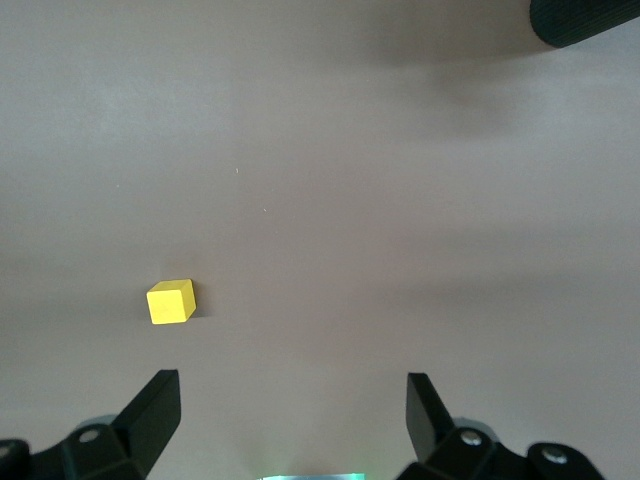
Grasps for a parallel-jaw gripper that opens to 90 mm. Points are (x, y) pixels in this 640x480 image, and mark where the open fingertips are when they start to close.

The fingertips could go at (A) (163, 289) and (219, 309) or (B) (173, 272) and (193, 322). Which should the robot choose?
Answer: B

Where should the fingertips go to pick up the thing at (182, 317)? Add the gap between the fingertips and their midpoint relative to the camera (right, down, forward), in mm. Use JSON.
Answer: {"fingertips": [[144, 299], [203, 292]], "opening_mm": 89, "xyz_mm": [-219, 80, 567]}

